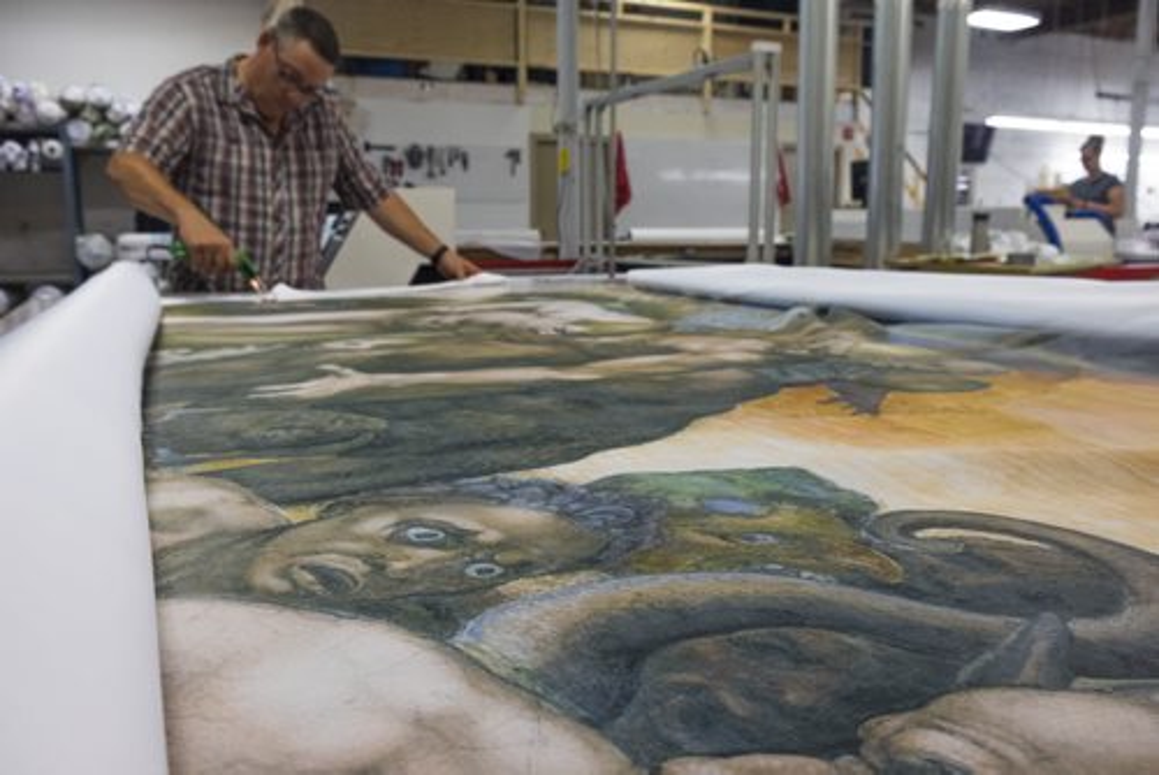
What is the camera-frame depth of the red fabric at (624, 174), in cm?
380.1
